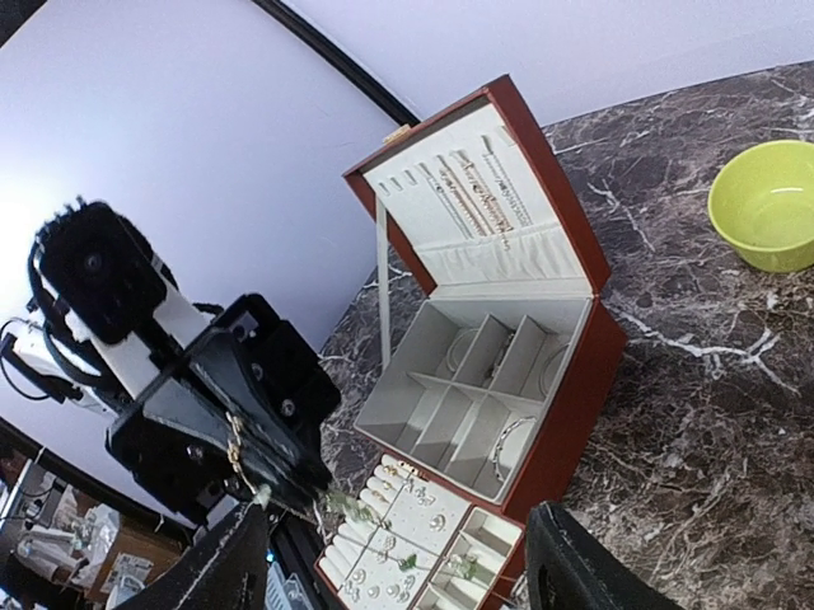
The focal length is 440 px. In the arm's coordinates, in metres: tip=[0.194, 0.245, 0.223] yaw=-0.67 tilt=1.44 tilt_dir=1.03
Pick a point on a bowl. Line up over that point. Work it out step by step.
Bowl: pixel (761, 193)
Going straight down, the gripper lands at: (655, 606)
Gap right in the image ≈ 0.222 m
Gap up in the image ≈ 0.218 m
Image right, in the arm's axes = (cos(yaw), sin(yaw)) = (cos(-0.67), sin(-0.67)) = (0.784, -0.621)
Image up, in the arm's axes = (-sin(yaw), cos(yaw)) = (0.621, 0.784)
Move = gap right × image right + gap up × image up = 0.222 × (0.784, -0.621) + 0.218 × (0.621, 0.784) = (0.309, 0.033) m
Goal = tip + move = (0.194, 0.245) + (0.309, 0.033) = (0.503, 0.278) m
Length of the move = √(0.309² + 0.033²) = 0.311 m
Already lined up (within 0.02 m)? 0.311 ≥ 0.02, so no
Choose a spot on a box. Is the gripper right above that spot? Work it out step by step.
Box: pixel (487, 399)
Going straight down, the gripper lands at: (655, 606)
Gap right in the image ≈ -0.072 m
Gap up in the image ≈ 0.202 m
Image right, in the arm's axes = (cos(yaw), sin(yaw)) = (cos(-0.67), sin(-0.67)) = (0.784, -0.621)
Image up, in the arm's axes = (-sin(yaw), cos(yaw)) = (0.621, 0.784)
Move = gap right × image right + gap up × image up = -0.072 × (0.784, -0.621) + 0.202 × (0.621, 0.784) = (0.069, 0.203) m
Goal = tip + move = (0.194, 0.245) + (0.069, 0.203) = (0.263, 0.448) m
Length of the move = √(0.069² + 0.203²) = 0.214 m
Lined up (within 0.02 m)? 0.214 ≥ 0.02, so no
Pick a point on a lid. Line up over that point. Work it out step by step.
Lid: pixel (473, 189)
Going straight down, the gripper lands at: (655, 606)
Gap right in the image ≈ 0.024 m, ignoring height (the point only appears left of the landing spot because of the viewpoint)
Gap up in the image ≈ 0.297 m
Image right, in the arm's axes = (cos(yaw), sin(yaw)) = (cos(-0.67), sin(-0.67)) = (0.784, -0.621)
Image up, in the arm's axes = (-sin(yaw), cos(yaw)) = (0.621, 0.784)
Move = gap right × image right + gap up × image up = 0.024 × (0.784, -0.621) + 0.297 × (0.621, 0.784) = (0.203, 0.218) m
Goal = tip + move = (0.194, 0.245) + (0.203, 0.218) = (0.397, 0.463) m
Length of the move = √(0.203² + 0.218²) = 0.298 m
Already lined up (within 0.02 m)? 0.298 ≥ 0.02, so no
